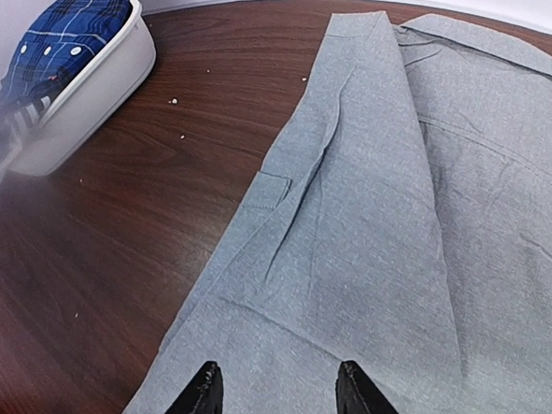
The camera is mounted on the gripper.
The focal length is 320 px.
How far is pixel [107, 0] from me, looking through this camera (m)?
Approximately 0.304 metres
how far away is pixel [26, 232] from the camera in this shot
Answer in m.
Approximately 0.326 metres
Estimate the distance between the camera and pixel [247, 162]. Answer in m.
Approximately 0.248 metres
Guess how far pixel [123, 373] is from the lens. Answer in m.
Approximately 0.212 metres
Pixel [29, 248] is how far from the camera (m)?
Approximately 0.311 metres
Depth to pixel [402, 363], please. Answer in m.
Approximately 0.158 metres
Distance of pixel [496, 259] from the lens (m)?
Approximately 0.163 metres
